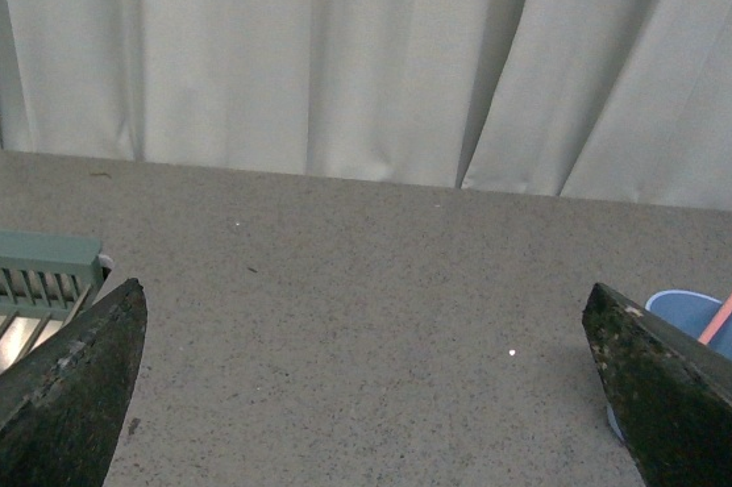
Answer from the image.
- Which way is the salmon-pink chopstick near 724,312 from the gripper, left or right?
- right
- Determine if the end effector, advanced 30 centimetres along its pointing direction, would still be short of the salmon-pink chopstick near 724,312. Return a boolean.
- false
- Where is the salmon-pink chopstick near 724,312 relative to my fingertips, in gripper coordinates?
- right: 26.6 centimetres, down: 17.1 centimetres, forward: 18.6 centimetres
